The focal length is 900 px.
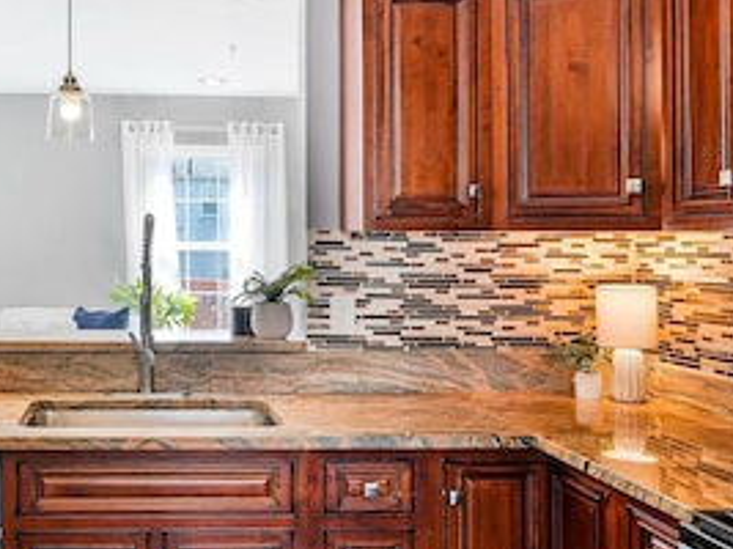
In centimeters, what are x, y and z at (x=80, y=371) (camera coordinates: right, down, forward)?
(-89, 31, 273)

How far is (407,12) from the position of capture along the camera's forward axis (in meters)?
2.63

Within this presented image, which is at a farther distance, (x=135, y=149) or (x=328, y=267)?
(x=135, y=149)

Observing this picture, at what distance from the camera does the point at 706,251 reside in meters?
2.89

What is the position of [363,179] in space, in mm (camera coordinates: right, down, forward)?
(-19, -276, 2651)

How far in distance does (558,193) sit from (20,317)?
4.59 meters

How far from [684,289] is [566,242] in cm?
36

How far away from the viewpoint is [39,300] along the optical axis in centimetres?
659

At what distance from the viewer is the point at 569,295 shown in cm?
309

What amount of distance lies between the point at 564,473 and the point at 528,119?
3.11 ft

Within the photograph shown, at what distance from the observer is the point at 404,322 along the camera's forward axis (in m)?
2.99

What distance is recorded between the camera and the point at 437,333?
3007mm

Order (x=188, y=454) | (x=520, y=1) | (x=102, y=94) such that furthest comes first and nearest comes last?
1. (x=102, y=94)
2. (x=520, y=1)
3. (x=188, y=454)

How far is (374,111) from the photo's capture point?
263 centimetres

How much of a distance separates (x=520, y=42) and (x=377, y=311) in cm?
92

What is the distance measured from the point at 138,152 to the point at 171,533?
488 centimetres

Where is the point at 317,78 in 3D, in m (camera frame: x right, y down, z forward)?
(-0.16, -0.63, 2.87)

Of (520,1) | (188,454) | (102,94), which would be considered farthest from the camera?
(102,94)

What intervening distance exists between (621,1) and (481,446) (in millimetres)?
1224

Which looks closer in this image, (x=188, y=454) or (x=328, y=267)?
(x=188, y=454)

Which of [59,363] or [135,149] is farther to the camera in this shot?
[135,149]

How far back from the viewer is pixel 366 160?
2639mm

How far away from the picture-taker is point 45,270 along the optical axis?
6570 millimetres
